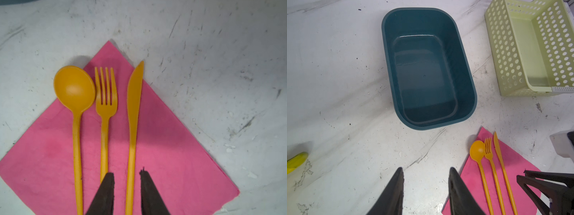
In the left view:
For a straight-on approach to the knife @ (x=134, y=94), shift the end effector 1.1 cm right and 3.3 cm up.
Seen from the camera, the knife @ (x=134, y=94) lies at a depth of 13.5 cm.
For the fingers to line up with the thin pink napkin @ (x=164, y=162), the hand should shift 4.3 cm right.
In camera coordinates, the thin pink napkin @ (x=164, y=162) has a depth of 14.3 cm.
